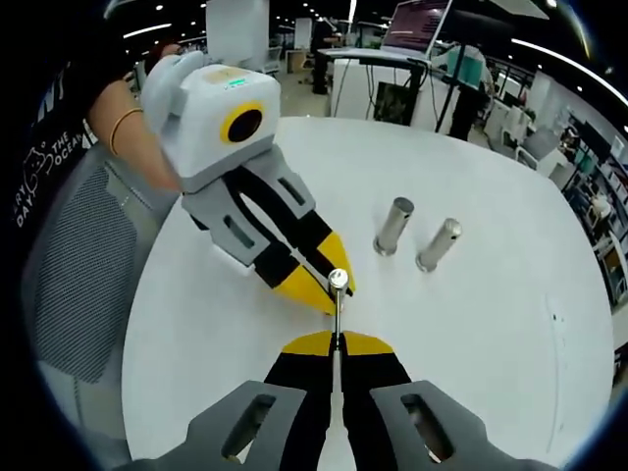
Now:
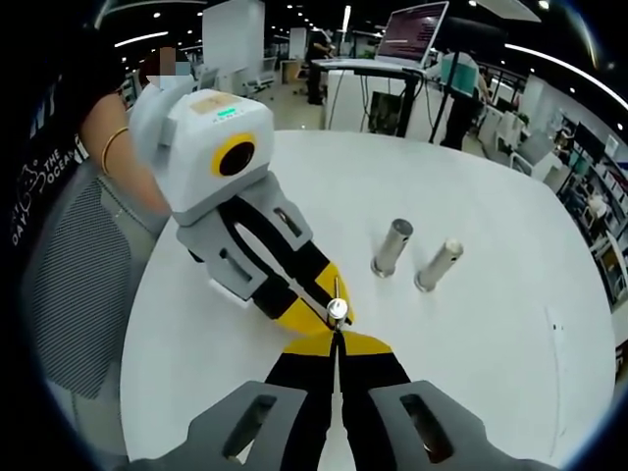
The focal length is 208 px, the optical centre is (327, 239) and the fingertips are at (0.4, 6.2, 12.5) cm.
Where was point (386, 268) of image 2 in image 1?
[388, 246]
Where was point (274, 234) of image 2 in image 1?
[278, 202]
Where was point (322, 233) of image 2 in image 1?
[326, 211]
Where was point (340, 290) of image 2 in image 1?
[342, 261]
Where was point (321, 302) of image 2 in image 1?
[322, 272]
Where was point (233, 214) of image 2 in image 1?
[238, 183]
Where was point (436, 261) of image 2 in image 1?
[436, 241]
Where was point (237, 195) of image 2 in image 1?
[243, 165]
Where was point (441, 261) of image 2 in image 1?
[441, 241]
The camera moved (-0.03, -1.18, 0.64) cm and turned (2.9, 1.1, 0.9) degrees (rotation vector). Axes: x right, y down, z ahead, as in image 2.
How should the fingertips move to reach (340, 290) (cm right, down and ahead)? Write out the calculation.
In image 1: (342, 261)
Lens distortion: small
With the camera's turn undone = (342, 261) rotated by (-2.9, -1.1, -0.9) degrees = (339, 271)
Disparity in y = 271 - 290 = -19 px
Pixels from centre = 271 - 239 = 32 px
Depth = (focal length · move down - pixels from centre · move ahead) / disparity = (208 · (-1.18) - 32 · 0.64) / (-19) = (-245.44 - 20.48) / (-19) = -265.92 / (-19) = 14.0 cm
Right of the camera ≈ 0.9 cm
Down from the camera ≈ 3.6 cm
From the fingertips = (right, down, depth) - fingertips = (0.9, 3.6, 14.0) - (0.4, 6.2, 12.5) = (0.5, -2.6, 1.5) cm
If I closed now, would that point be between the fingertips? no
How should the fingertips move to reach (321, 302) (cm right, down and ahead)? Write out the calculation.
In image 1: (322, 272)
Lens distortion: too large to triangulate
Depth ≈ 14.4 cm
Right of the camera = (x - centre x) · depth / focal length = (321 - 327) · 14.4 / 208 = -0.4 cm
Down from the camera = (y - centre y) · depth / focal length = (302 - 239) · 14.4 / 208 = 4.4 cm
From the fingertips = (right, down, depth) - fingertips = (-0.4, 4.4, 14.4) - (0.4, 6.2, 12.5) = (-0.8, -1.8, 1.9) cm
If I closed now, would that point be between the fingertips? no
